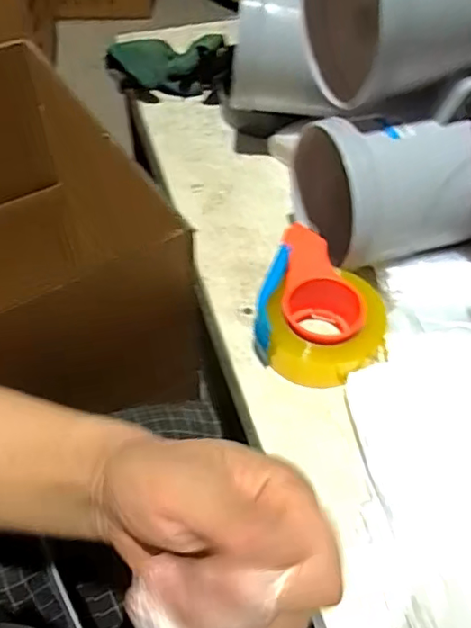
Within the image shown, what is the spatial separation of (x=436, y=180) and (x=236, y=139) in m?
0.351

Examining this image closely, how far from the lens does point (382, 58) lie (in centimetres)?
50.2

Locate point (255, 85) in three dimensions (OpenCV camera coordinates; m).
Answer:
(0.024, -0.292, 0.734)

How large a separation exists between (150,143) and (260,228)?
9.93 inches

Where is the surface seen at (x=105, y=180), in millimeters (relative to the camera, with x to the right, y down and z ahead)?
(-246, -250, 1048)

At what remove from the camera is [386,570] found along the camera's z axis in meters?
0.428

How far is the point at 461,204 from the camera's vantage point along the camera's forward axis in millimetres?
572

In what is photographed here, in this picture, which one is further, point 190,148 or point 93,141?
point 93,141

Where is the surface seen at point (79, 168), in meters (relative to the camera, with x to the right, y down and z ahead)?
(-0.291, -0.268, 1.032)

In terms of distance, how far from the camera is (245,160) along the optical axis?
0.807 meters

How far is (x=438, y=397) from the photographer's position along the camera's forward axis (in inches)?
19.89

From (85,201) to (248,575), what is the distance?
99.5cm

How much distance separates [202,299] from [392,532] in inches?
12.36

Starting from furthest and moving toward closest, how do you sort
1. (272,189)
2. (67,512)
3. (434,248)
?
(272,189) > (434,248) > (67,512)

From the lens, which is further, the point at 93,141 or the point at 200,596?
the point at 93,141

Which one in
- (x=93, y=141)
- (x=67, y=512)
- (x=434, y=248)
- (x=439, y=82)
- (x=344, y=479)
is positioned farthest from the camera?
(x=93, y=141)

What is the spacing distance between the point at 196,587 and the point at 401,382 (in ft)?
1.269

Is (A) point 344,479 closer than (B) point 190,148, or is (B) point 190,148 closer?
(A) point 344,479

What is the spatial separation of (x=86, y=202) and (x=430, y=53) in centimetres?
72.4

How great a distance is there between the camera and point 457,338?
541mm

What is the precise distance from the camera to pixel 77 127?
0.954m

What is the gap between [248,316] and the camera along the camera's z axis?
2.013 feet

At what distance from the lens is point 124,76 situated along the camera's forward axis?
34.55 inches
